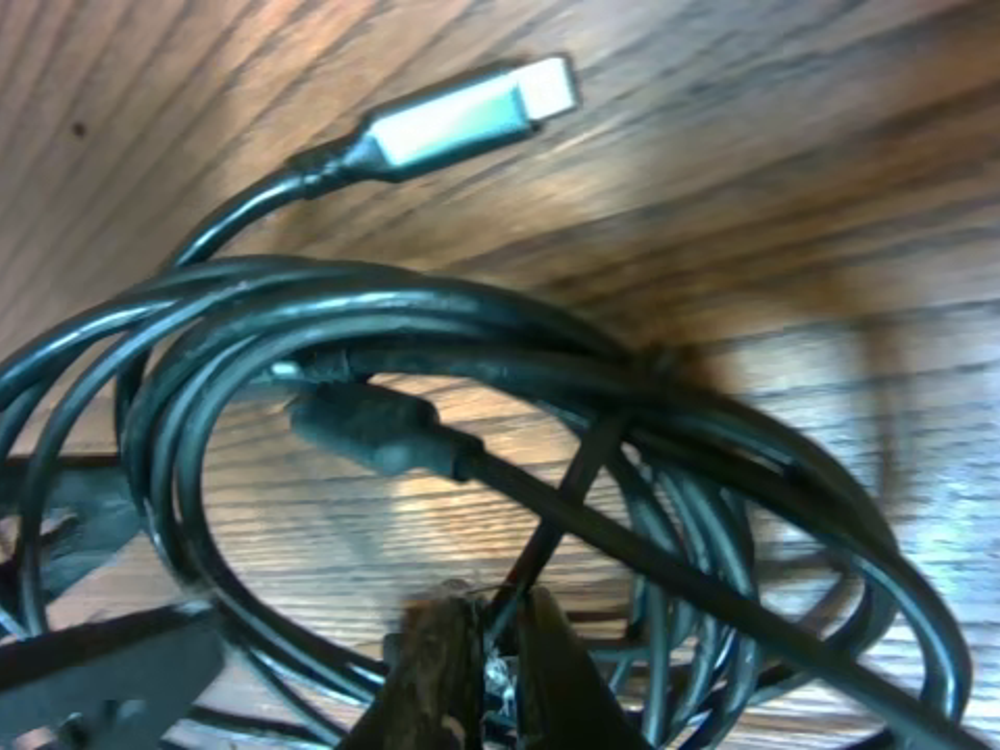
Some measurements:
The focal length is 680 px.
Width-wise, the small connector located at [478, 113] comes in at 1.1 cm.
